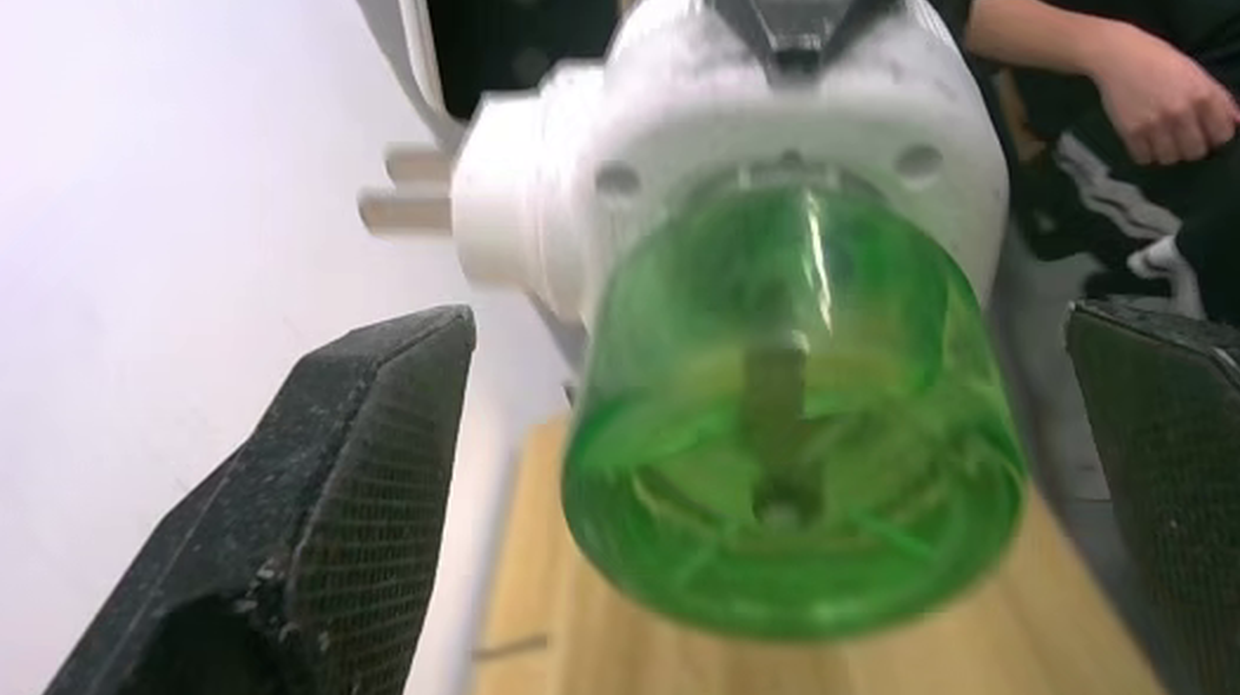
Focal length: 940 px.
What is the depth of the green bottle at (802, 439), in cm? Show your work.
Actual size: about 4.8 cm
Edge pixels: (759, 637), (858, 191)
Size in the image = sqrt((858 - 759)^2 + (637 - 191)^2) = 457 px
Depth = focal length * actual size / size in the image = 940 * 4.8 / 457 = 9.9 cm
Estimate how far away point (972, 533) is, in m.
0.092
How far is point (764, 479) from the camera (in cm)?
9.4
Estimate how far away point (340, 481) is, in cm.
6.8
